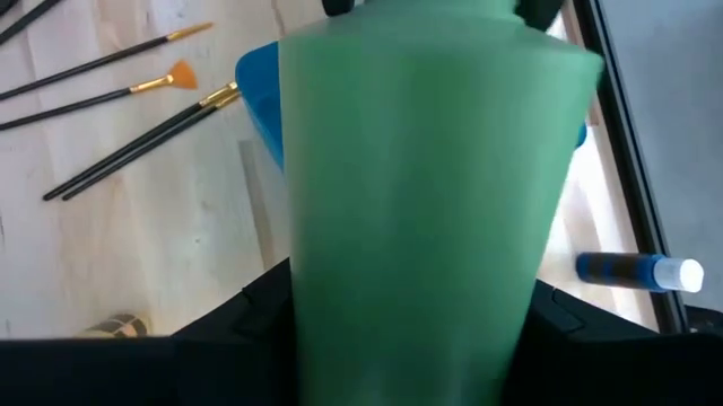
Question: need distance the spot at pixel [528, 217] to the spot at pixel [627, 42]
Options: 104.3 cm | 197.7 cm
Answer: 197.7 cm

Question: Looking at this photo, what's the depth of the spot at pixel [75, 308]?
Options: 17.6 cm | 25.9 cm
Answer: 25.9 cm

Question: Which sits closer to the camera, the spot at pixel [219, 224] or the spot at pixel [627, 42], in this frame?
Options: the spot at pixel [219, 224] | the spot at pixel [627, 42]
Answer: the spot at pixel [219, 224]

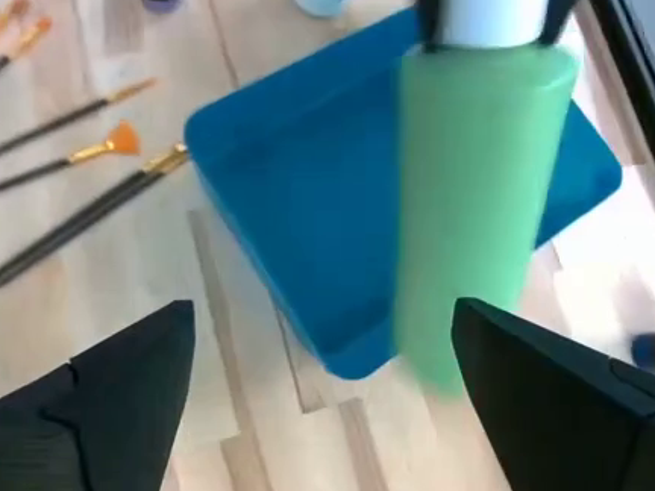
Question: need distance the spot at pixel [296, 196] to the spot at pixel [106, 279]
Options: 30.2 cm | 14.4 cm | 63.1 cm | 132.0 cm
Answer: 14.4 cm

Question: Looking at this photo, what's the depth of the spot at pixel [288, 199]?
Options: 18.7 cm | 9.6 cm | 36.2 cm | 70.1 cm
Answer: 36.2 cm

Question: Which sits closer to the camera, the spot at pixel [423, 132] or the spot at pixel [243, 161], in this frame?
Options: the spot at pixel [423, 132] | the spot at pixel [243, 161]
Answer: the spot at pixel [423, 132]

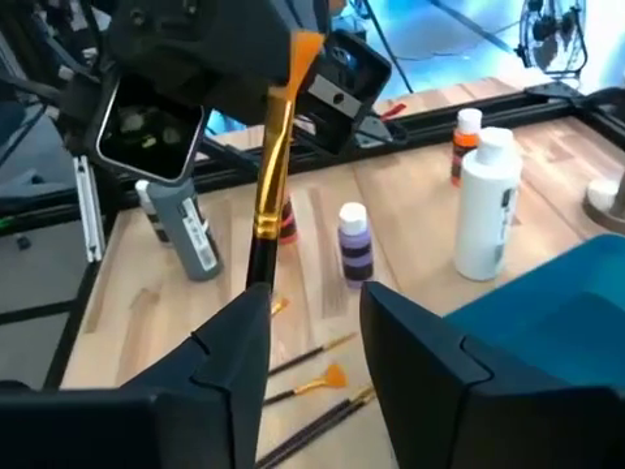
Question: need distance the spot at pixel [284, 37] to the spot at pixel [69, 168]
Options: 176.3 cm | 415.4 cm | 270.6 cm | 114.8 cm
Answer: 270.6 cm

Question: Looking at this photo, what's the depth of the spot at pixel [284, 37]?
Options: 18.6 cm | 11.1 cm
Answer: 11.1 cm

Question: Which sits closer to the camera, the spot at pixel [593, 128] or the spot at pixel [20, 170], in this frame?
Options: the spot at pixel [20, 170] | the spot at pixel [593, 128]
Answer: the spot at pixel [593, 128]

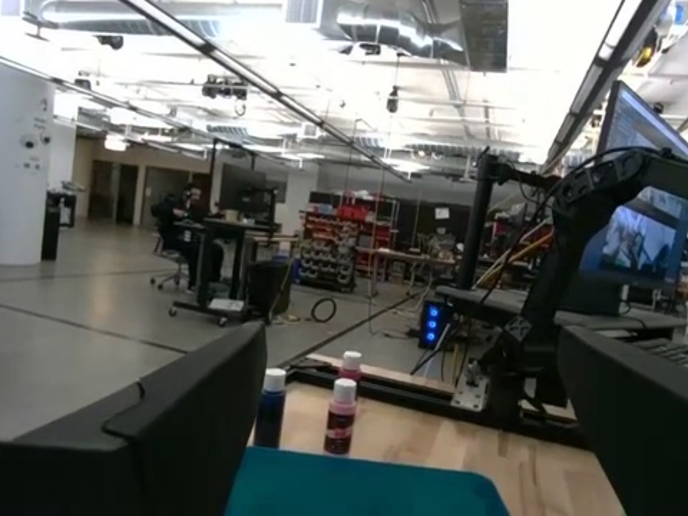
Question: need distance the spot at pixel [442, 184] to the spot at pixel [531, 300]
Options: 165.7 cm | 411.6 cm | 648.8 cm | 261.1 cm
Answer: 411.6 cm

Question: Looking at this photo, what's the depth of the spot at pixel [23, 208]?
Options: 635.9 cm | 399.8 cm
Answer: 399.8 cm

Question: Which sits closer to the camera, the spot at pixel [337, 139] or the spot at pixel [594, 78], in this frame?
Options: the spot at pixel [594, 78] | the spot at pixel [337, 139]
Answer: the spot at pixel [594, 78]

